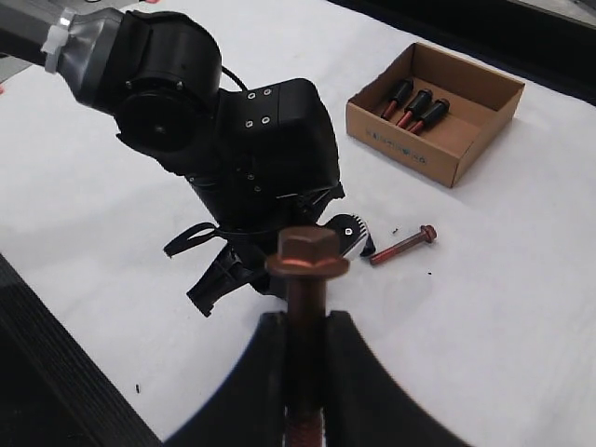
Question: what's the real distance the loose bolt located at 403,244 to the box located at 411,152
Answer: Looks like 110 millimetres.

Question: What is the distance between the camera and the box located at 411,152?
Answer: Around 508 millimetres.

Question: Tell me how wide the box located at 411,152 is.
Answer: Roughly 155 millimetres.

Question: Report the depth value at the loose bolt located at 403,244.
Answer: 463 millimetres, roughly.

